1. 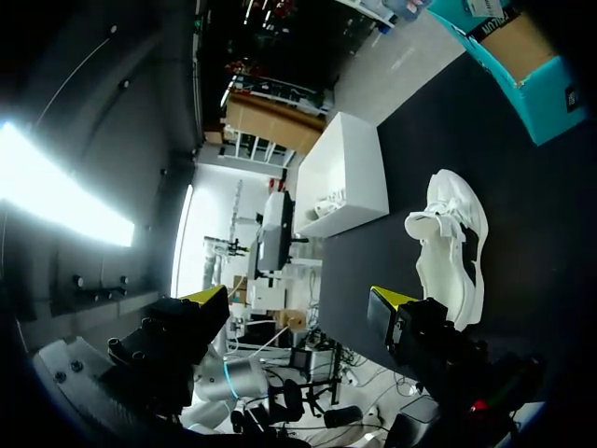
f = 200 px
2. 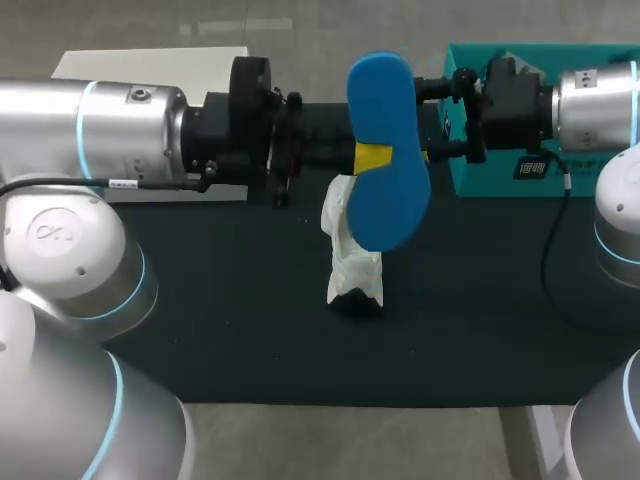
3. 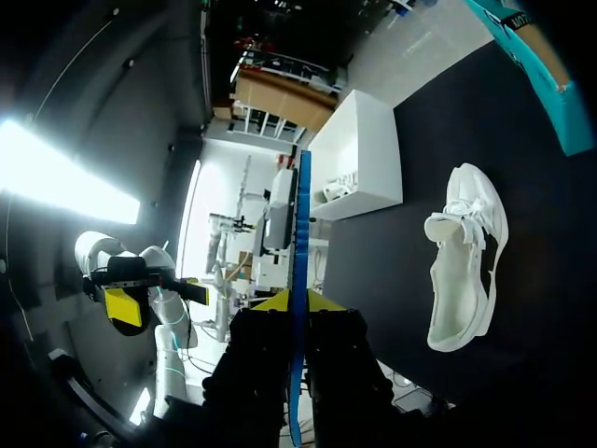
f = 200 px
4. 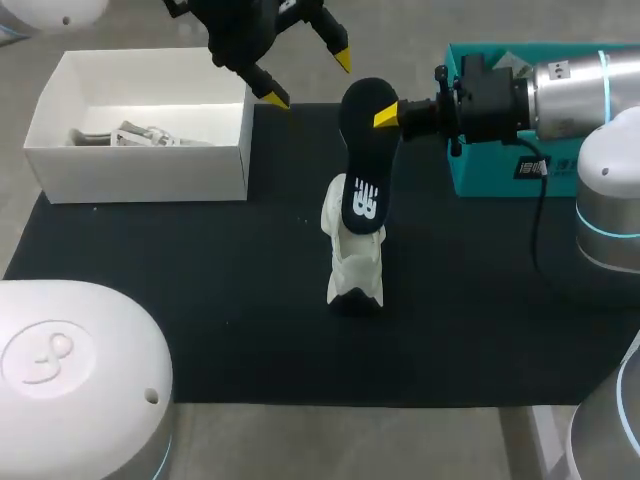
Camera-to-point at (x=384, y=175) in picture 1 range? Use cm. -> 51.1 cm from the camera.
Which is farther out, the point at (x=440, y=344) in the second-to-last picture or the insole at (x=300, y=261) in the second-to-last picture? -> It's the point at (x=440, y=344) in the second-to-last picture.
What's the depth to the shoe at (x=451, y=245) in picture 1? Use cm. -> It's roughly 21.0 cm from the lens.
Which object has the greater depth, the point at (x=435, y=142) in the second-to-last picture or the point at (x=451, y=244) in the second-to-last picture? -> Probably the point at (x=435, y=142) in the second-to-last picture.
